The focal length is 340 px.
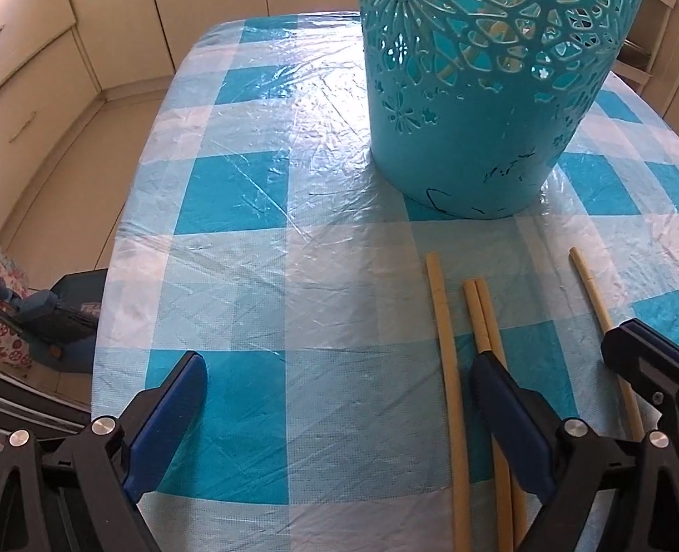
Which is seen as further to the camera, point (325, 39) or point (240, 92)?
point (325, 39)

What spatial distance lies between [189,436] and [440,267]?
4.66 inches

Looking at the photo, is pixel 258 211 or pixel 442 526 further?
pixel 258 211

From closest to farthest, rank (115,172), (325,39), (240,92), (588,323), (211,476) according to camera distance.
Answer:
1. (211,476)
2. (588,323)
3. (240,92)
4. (325,39)
5. (115,172)

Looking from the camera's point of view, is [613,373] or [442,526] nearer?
[442,526]

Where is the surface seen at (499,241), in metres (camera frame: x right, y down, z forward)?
(0.074, -0.015, 0.146)

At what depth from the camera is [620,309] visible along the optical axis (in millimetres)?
124

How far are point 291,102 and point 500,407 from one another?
0.673 feet

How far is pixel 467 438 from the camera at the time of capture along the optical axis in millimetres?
103

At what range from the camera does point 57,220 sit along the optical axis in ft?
2.386

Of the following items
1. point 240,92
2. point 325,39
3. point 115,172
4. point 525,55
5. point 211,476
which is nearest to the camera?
point 525,55

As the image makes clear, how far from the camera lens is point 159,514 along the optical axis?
0.284 feet

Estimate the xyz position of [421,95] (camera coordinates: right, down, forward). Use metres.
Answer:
(0.030, -0.065, 0.109)

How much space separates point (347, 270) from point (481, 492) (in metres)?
0.100

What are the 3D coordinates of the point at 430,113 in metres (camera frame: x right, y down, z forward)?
(0.034, -0.060, 0.113)

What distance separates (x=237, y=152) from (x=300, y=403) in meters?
0.138

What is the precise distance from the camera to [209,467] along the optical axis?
0.323ft

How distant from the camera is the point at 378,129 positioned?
0.149 meters

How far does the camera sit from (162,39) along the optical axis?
0.815 m

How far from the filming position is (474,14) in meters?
0.071

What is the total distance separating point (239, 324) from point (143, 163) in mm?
128

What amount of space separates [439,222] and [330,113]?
0.100 metres

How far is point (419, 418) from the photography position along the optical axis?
0.108m
